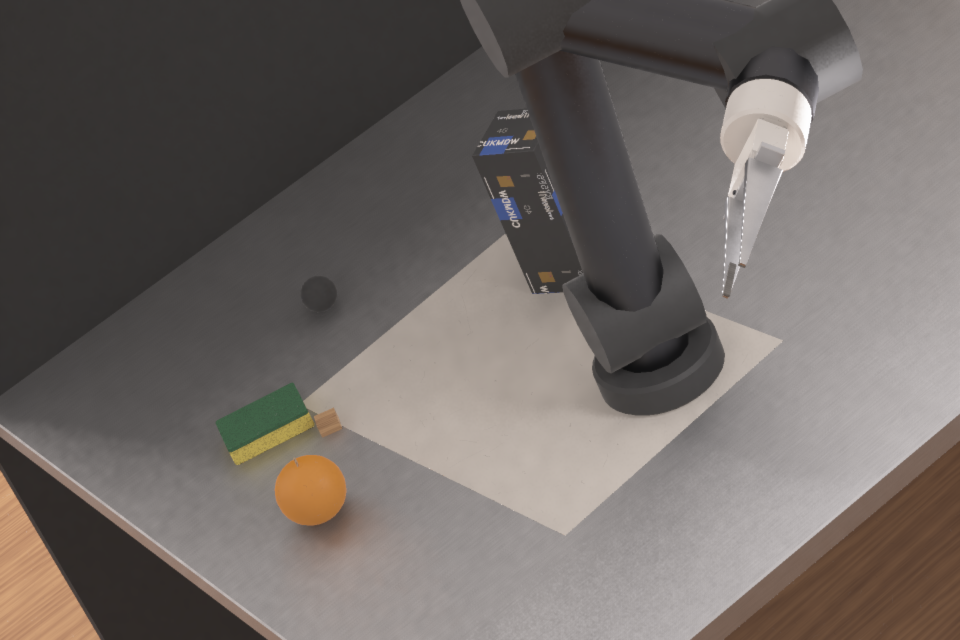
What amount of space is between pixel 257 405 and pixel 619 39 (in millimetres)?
743

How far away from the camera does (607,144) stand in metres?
2.615

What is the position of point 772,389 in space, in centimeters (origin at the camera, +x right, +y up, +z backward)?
(27.9, -6.6, -280.2)

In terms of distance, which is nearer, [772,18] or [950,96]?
[772,18]

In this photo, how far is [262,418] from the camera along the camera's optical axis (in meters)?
3.024

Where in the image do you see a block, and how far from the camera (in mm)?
(328, 422), 2994 mm

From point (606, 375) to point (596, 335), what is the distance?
81mm

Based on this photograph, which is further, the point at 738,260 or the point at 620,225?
the point at 620,225

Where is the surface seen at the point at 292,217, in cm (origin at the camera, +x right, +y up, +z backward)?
(-21.5, 11.7, -336.5)

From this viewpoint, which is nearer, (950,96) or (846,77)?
(846,77)

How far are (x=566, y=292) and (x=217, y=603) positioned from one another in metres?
0.902

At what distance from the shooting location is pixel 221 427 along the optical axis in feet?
9.965

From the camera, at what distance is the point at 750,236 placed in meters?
2.311

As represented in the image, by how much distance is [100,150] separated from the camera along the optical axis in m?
3.263

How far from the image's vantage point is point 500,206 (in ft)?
9.848

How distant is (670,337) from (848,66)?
431 millimetres

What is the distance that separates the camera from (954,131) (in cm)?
303.1

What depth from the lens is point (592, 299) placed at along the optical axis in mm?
2785
